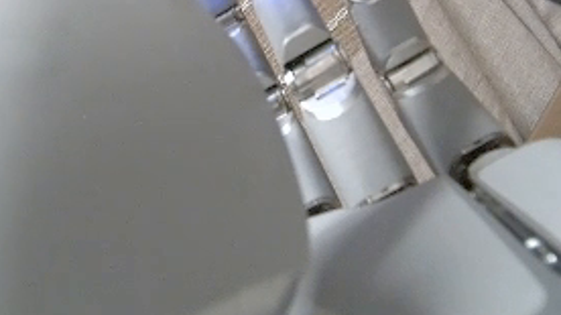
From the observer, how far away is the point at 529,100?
0.740m

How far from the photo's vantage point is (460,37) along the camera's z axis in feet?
2.455

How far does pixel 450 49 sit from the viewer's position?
28.79 inches

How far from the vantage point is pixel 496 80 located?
74.2 cm

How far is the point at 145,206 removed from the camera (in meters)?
0.056

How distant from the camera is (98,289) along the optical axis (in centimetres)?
5.2

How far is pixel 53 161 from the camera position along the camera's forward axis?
0.051 meters

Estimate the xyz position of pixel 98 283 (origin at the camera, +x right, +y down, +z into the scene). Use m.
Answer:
(-0.021, 0.013, 0.052)

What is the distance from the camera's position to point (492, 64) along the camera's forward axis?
74.9 cm

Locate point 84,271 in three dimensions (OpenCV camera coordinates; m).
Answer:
(-0.022, 0.011, 0.051)

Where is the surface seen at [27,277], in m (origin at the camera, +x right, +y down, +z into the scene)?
(-0.027, 0.011, 0.048)

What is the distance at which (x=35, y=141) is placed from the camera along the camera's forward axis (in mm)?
51
